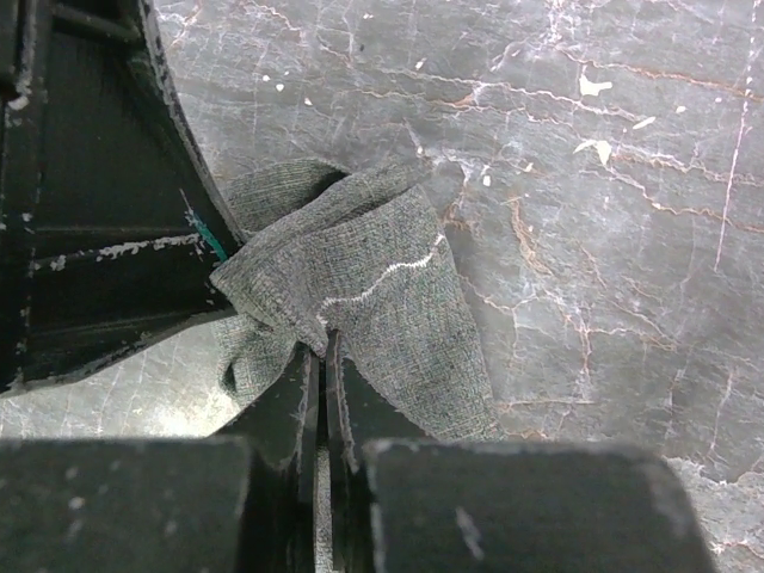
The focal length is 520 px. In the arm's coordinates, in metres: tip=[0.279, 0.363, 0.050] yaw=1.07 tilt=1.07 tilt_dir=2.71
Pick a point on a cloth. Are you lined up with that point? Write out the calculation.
Cloth: at (342, 267)
Where the gripper would land if lowered straight down: (341, 353)
Gap right in the image ≈ 0.005 m
Gap up in the image ≈ 0.021 m
Image right, in the arm's axes = (cos(yaw), sin(yaw)) = (cos(1.07), sin(1.07)) = (0.480, 0.877)
Image up, in the arm's axes = (-sin(yaw), cos(yaw)) = (-0.877, 0.480)
Move = gap right × image right + gap up × image up = 0.005 × (0.480, 0.877) + 0.021 × (-0.877, 0.480) = (-0.016, 0.014) m
Target = tip + move = (0.279, 0.363) + (-0.016, 0.014) = (0.263, 0.377) m
Length of the move = √((-0.016)² + 0.014²) = 0.021 m
Lined up (within 0.02 m)? 0.021 ≥ 0.02, so no
